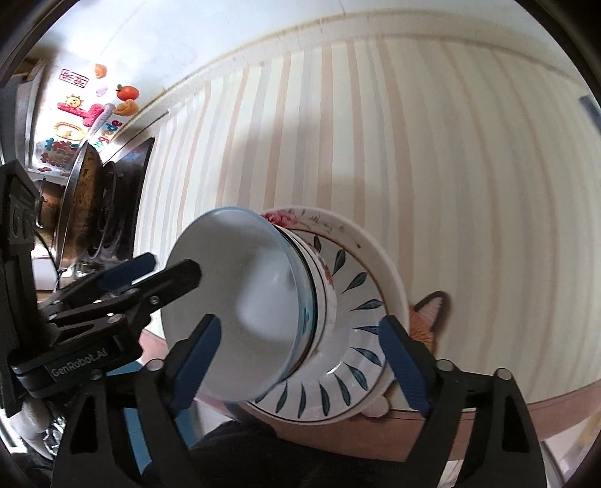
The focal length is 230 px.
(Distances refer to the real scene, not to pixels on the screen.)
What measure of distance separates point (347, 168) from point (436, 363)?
19.2 centimetres

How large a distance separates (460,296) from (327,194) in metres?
0.159

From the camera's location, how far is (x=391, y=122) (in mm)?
197

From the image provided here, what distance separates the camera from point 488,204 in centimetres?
15.7

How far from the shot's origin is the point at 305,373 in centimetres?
19.0

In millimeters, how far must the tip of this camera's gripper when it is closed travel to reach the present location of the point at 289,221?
87

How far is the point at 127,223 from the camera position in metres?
0.385

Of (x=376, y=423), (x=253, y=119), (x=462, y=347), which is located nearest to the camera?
(x=462, y=347)

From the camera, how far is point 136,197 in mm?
380

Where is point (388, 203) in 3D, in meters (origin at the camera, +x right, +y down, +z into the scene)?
(0.080, -0.046, 0.198)

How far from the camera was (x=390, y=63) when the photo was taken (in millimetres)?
195

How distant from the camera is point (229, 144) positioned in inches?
11.13

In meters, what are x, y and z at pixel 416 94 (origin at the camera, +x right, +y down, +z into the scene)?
(0.126, -0.173, 0.185)

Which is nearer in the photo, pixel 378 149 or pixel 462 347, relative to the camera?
pixel 462 347

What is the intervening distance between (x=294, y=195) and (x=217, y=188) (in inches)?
4.54

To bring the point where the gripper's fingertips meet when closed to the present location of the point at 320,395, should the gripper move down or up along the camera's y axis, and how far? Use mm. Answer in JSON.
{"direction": "down", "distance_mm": 89}

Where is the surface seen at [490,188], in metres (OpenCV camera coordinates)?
(0.176, -0.060, 0.156)

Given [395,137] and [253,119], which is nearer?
[395,137]

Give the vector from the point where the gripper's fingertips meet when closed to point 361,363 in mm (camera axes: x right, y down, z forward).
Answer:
(47, 51, 37)

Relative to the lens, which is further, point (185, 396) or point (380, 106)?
point (380, 106)

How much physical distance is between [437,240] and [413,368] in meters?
0.144

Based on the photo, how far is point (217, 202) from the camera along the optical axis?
0.926 ft

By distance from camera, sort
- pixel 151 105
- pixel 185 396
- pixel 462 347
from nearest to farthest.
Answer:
pixel 185 396 < pixel 462 347 < pixel 151 105

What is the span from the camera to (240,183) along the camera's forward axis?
26.9 cm

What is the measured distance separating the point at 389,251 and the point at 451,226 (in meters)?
0.062

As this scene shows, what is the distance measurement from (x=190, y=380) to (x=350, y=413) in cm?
15.0

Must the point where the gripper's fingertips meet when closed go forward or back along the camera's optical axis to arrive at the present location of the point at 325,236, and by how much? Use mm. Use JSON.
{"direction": "forward", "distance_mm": 49}
